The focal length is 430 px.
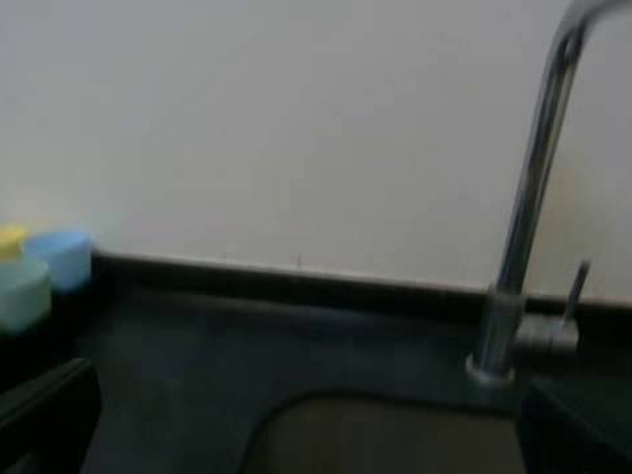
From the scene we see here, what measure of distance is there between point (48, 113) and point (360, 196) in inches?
15.37

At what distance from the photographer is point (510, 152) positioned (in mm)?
456

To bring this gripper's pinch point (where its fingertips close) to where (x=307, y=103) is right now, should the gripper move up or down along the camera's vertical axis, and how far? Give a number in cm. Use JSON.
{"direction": "up", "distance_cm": 18.0}

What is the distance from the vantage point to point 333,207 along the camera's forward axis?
1.664 feet

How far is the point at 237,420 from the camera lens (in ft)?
1.22

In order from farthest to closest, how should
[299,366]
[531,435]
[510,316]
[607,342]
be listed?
1. [607,342]
2. [299,366]
3. [510,316]
4. [531,435]

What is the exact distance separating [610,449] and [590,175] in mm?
462

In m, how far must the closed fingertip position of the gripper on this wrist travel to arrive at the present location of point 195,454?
0.29

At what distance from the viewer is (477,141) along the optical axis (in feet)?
1.50

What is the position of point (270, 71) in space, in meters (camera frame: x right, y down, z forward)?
(-0.049, -0.177, 0.462)

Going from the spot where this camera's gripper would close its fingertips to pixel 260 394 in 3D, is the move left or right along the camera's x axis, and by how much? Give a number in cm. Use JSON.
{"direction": "left", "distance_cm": 5.1}

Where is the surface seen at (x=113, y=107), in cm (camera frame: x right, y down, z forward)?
(-23.7, -15.2, 50.1)

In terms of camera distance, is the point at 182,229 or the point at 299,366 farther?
the point at 182,229

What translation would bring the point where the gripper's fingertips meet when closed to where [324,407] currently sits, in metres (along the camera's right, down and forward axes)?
(0.009, 0.120, 0.294)

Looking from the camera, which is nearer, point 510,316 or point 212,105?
point 510,316

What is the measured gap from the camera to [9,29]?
1.607ft

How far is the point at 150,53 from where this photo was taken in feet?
1.56

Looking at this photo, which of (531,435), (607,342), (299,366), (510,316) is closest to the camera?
(531,435)

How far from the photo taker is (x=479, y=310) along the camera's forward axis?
50.5 centimetres

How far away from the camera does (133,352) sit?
0.45 meters

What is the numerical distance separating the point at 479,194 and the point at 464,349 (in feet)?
0.56

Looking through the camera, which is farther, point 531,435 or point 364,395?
point 364,395

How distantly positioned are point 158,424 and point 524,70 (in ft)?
1.55

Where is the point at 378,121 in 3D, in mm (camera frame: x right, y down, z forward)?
(67, -123, 464)

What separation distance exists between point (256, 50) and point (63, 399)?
439 millimetres

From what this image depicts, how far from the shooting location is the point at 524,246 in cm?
38.3

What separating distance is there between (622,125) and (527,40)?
0.13m
